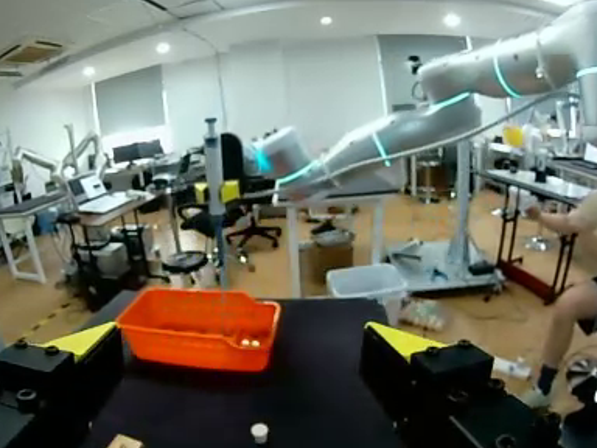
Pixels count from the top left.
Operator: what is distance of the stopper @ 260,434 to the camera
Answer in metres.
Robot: 0.38 m
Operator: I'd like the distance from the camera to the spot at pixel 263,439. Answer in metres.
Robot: 0.38 m
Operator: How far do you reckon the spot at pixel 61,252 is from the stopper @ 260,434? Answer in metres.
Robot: 3.86 m
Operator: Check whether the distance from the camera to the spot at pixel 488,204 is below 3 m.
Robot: nope
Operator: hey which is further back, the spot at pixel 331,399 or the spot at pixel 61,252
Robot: the spot at pixel 61,252
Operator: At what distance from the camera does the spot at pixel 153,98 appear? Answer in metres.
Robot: 5.09 m
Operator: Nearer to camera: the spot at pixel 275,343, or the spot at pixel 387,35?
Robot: the spot at pixel 275,343
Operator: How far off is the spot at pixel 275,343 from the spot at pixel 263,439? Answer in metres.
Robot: 0.24 m
